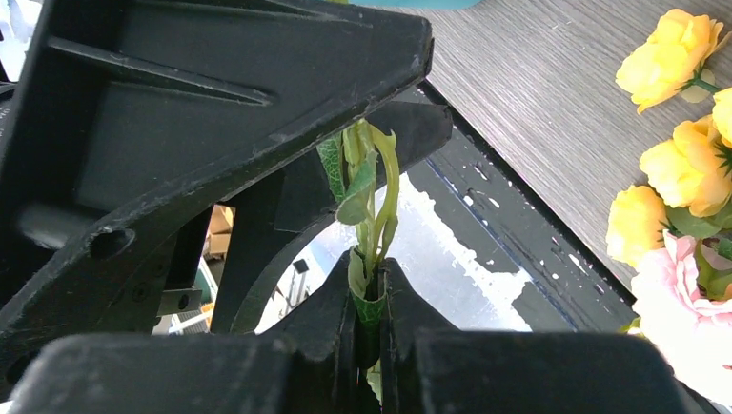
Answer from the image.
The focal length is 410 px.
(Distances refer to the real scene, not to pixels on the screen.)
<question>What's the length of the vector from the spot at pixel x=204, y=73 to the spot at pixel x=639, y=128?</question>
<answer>~296 mm</answer>
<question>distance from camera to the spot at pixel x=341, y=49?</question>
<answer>~89 mm</answer>
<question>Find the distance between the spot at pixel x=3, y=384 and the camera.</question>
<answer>~88 mm</answer>
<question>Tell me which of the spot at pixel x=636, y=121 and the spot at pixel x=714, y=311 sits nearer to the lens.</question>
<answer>the spot at pixel x=714, y=311</answer>
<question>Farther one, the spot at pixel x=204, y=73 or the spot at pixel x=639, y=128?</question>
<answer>the spot at pixel x=639, y=128</answer>
